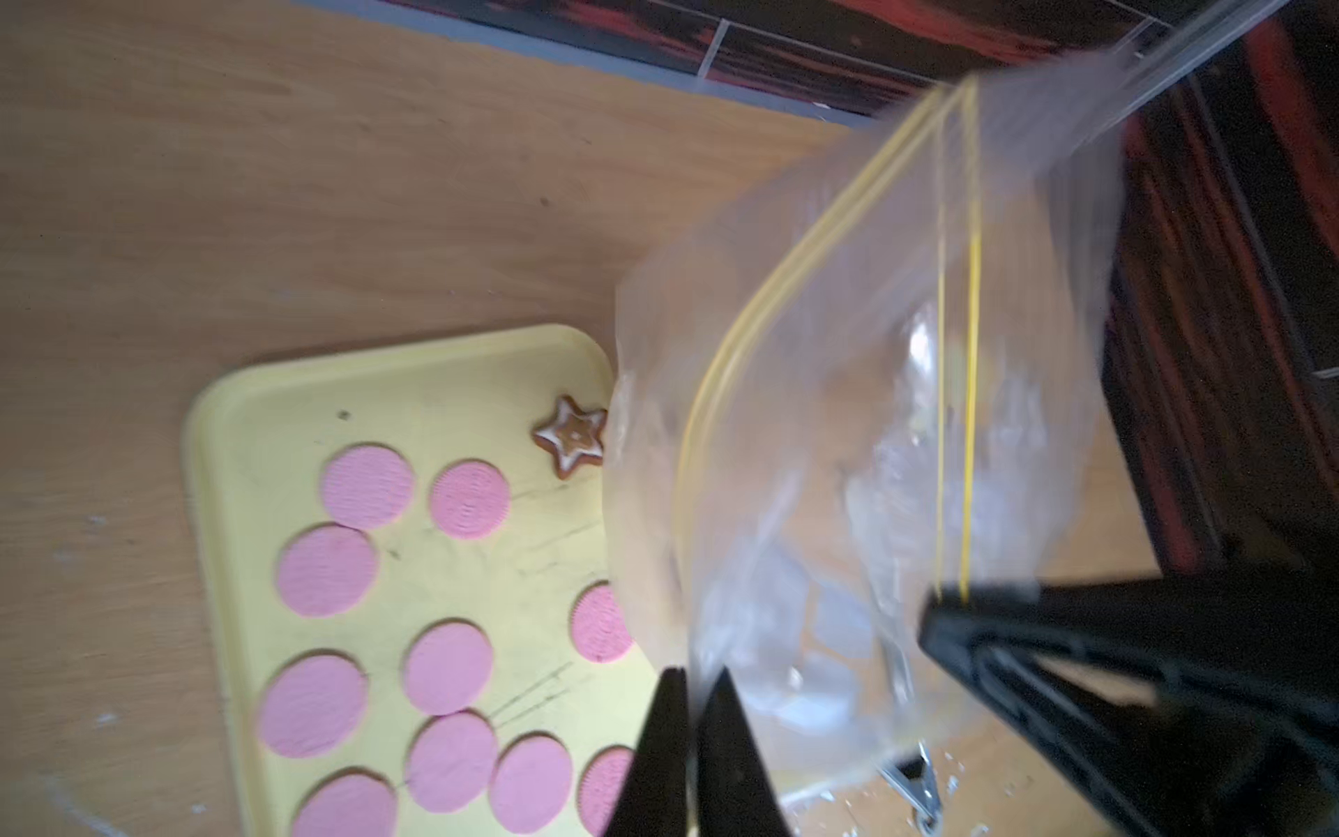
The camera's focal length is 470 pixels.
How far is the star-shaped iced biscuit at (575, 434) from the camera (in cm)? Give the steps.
True size ≈ 4.5 cm
Edge pixels: (556, 404), (595, 464)
Size in pixels = √((595 - 556)² + (464 - 404)²) = 72 px
Distance from the camera = focal length × true size / size in pixels = 470 × 4.5 / 72 = 29.4 cm
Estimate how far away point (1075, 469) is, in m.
0.50
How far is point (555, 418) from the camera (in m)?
0.31
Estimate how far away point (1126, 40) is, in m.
0.50
